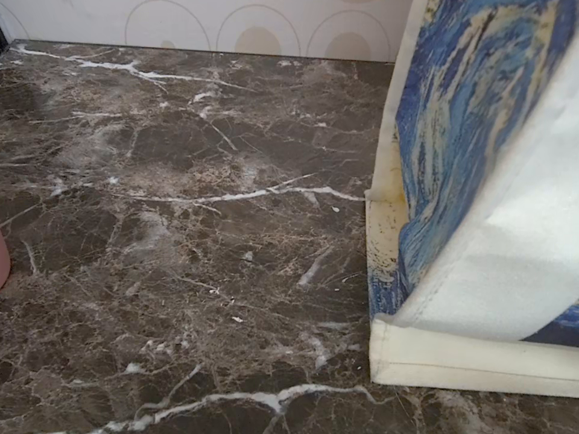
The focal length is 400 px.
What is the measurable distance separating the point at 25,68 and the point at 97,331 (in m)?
0.327

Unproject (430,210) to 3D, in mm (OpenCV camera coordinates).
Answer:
(75, -3, 216)

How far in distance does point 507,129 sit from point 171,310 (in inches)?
8.91

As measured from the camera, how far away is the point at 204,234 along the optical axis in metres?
0.315

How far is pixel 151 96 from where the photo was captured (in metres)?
0.424

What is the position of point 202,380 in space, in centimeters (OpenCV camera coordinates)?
(-5.3, 9.4, 24.3)

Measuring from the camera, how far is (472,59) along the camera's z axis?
0.165 m

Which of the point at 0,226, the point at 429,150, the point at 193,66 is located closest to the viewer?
the point at 429,150

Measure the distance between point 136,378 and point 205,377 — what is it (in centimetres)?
4.2

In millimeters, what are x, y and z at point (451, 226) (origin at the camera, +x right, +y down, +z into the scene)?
(60, 4, 150)

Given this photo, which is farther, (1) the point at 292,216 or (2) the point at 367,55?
(2) the point at 367,55

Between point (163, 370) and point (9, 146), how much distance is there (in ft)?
0.844

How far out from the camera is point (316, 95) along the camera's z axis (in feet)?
1.430

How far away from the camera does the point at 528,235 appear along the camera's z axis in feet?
0.453

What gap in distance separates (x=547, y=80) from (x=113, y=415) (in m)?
0.250

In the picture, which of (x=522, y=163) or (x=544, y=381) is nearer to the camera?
(x=522, y=163)

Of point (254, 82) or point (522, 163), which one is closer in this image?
point (522, 163)

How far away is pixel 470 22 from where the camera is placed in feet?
0.551

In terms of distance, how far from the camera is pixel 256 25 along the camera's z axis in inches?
19.78

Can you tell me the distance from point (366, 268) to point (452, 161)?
0.444 feet

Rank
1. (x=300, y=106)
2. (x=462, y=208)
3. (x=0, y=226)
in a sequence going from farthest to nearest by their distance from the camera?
1. (x=300, y=106)
2. (x=0, y=226)
3. (x=462, y=208)

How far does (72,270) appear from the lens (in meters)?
0.290

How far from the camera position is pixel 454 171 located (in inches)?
6.81
